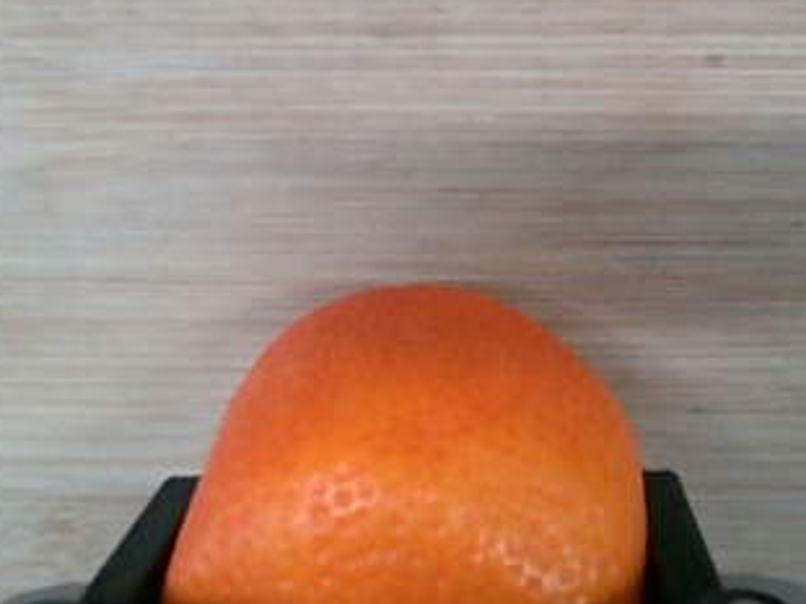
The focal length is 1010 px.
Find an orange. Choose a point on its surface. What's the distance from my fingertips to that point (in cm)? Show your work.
Where the fingertips would meet: pixel (424, 562), depth ≈ 16.4 cm
Orange: pixel (403, 592), depth ≈ 11.5 cm
Ahead = object depth − fingertip depth = 11.5 − 16.4 = -4.9 cm
Right of the fingertips ≈ 0.1 cm
Down from the fingertips ≈ -1.5 cm
Straight-line distance = √(ahead² + right² + down²) = √((-4.9)² + 0.1² + (-1.5)²) = 5.1 cm
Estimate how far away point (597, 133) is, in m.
0.16
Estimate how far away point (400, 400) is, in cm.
12.8
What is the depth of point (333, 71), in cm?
15.7
